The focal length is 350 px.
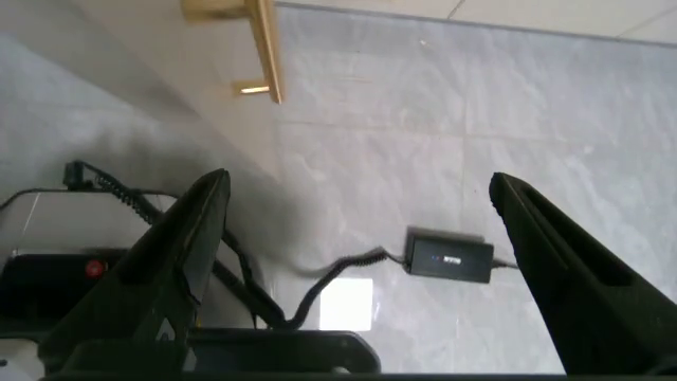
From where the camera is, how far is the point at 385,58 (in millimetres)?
794

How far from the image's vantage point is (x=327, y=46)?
775mm

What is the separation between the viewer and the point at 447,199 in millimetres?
845

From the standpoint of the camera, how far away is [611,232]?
35.52 inches

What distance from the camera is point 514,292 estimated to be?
33.96 inches

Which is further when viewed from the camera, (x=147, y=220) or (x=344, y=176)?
(x=344, y=176)

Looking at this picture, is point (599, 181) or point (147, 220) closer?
point (147, 220)

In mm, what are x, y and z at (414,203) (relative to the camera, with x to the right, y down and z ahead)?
(186, 33, 837)

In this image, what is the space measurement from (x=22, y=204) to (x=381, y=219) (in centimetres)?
66.9

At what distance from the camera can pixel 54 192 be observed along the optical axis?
1.799 feet

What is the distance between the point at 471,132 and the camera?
83.2 cm

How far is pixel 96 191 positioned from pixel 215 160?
25.8 cm

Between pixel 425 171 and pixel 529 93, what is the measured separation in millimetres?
322

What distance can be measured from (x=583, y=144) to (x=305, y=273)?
30.30 inches

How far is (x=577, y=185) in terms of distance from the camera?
0.879 meters

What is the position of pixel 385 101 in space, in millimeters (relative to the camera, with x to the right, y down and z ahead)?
(111, -206, 799)

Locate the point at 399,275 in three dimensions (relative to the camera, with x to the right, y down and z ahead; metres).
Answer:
(0.150, 0.207, 0.836)

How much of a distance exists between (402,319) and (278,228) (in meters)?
0.375

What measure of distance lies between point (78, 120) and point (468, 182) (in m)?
0.889

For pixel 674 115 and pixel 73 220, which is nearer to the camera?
pixel 73 220

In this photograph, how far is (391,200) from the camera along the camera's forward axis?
0.829 m
